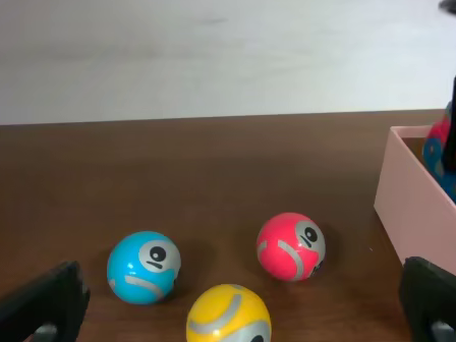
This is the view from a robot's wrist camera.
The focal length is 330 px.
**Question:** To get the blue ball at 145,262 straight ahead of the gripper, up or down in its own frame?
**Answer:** Move the gripper down.

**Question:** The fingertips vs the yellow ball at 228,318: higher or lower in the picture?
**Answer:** The fingertips are higher in the picture.

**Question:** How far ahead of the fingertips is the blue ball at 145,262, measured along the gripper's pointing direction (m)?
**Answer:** Roughly 0.120m ahead of the tips.

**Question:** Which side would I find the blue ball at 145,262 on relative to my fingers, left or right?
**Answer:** My answer: left.

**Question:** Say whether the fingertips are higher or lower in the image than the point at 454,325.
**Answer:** In the image, the fingertips appear higher than the point at 454,325.

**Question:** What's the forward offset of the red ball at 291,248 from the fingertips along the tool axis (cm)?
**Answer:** 13.8cm along the approach axis.

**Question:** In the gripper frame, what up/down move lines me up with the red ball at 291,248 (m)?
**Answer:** The gripper should go 0.110m down.

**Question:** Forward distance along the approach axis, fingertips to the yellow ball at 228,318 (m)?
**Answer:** The yellow ball at 228,318 is 0.072m ahead.

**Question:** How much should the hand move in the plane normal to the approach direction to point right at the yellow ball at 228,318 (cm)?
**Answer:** Move 1.1cm to the left and 10.9cm down.

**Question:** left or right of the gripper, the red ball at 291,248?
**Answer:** right

